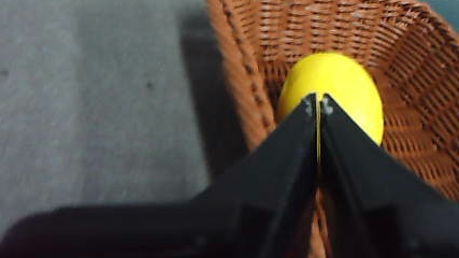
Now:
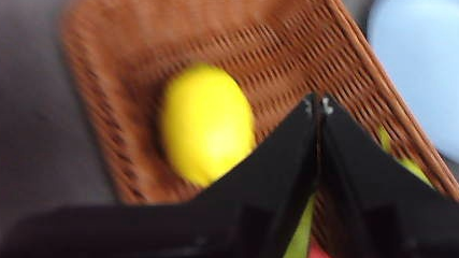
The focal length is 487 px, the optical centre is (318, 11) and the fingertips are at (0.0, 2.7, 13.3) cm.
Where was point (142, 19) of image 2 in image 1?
[273, 9]
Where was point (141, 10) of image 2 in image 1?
out of view
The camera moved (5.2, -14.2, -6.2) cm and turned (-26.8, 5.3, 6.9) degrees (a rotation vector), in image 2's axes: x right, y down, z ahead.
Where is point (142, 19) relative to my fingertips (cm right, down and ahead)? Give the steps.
Same point in image 1: (273, 9)
Lens distortion: small
With the camera's turn undone = (273, 9) rotated by (26.8, -5.3, -6.9) degrees = (203, -229)
Parallax in y = -229 - 19 = -248 px
Pixels from centre = -229 - 11 = -240 px
Depth = (focal length · move down - pixels from centre · move ahead) / parallax = (487 · (-14.2) - (-240) · (-6.2)) / (-248) = (-6915.4 - 1488) / (-248) = -8403.4 / (-248) = 33.9 cm
Right of the camera = (x - centre x) · depth / focal length = (142 - 318) · 33.9 / 487 = -12.3 cm
Down from the camera = (y - centre y) · depth / focal length = (19 - 11) · 33.9 / 487 = 0.6 cm
From the fingertips = (right, down, depth) - fingertips = (-12.3, 0.6, 33.9) - (0.0, 2.7, 13.3) = (-12.3, -2.1, 20.6) cm
Between the fingers? no
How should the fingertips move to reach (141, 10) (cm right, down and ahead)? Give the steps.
Same point in image 1: out of view, so can't triangulate
Depth by eye ≈ 34.3 cm
Right of the camera = (x - centre x) · depth / focal length = (141 - 318) · 34.3 / 487 = -12.5 cm
Down from the camera = (y - centre y) · depth / focal length = (10 - 11) · 34.3 / 487 = -0.1 cm
From the fingertips = (right, down, depth) - fingertips = (-12.5, -0.1, 34.3) - (0.0, 2.7, 13.3) = (-12.5, -2.8, 21.0) cm
Between the fingers? no
